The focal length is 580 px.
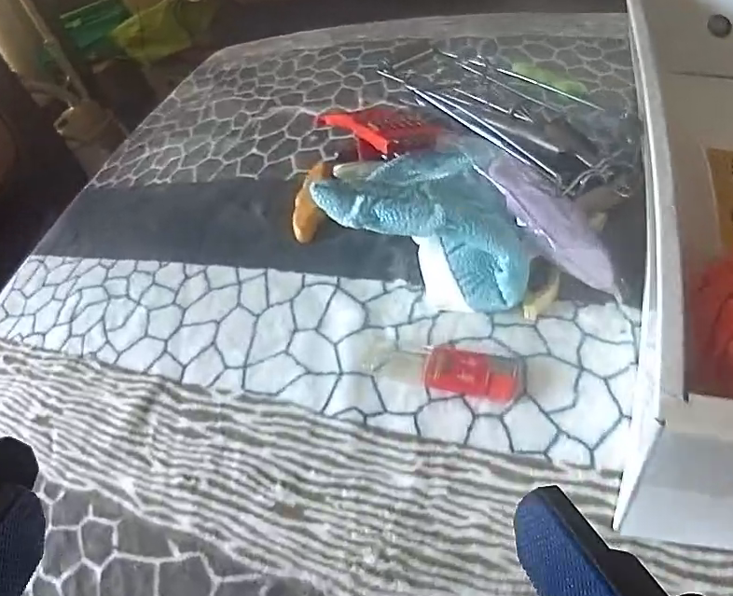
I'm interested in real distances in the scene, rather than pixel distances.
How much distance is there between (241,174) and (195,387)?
0.679 feet

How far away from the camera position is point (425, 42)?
53.9 centimetres

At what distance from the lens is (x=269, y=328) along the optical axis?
1.113 feet

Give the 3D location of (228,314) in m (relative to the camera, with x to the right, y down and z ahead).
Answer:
(-0.087, 0.010, 0.356)

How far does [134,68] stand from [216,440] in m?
1.362

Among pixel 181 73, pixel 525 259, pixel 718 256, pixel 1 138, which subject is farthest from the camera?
pixel 181 73

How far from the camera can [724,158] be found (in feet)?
0.834

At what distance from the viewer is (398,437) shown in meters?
0.273

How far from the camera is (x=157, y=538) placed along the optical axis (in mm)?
262

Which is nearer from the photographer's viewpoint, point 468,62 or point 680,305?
point 680,305

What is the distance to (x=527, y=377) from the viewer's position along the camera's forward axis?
0.913 ft

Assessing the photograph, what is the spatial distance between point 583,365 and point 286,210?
0.777 feet

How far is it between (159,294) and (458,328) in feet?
0.696

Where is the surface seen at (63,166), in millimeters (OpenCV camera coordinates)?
(-559, -255, 950)

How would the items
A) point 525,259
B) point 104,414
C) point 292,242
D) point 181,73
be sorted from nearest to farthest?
point 525,259
point 104,414
point 292,242
point 181,73

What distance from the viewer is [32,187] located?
0.887 meters

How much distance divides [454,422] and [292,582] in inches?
4.23

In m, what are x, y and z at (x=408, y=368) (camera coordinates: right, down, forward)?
(0.022, 0.037, 0.297)

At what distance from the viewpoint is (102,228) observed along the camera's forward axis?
1.524 ft

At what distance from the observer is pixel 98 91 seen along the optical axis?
128.0cm

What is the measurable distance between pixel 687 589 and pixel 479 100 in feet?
1.240

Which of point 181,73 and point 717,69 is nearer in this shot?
point 717,69

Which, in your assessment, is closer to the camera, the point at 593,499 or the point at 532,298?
the point at 593,499
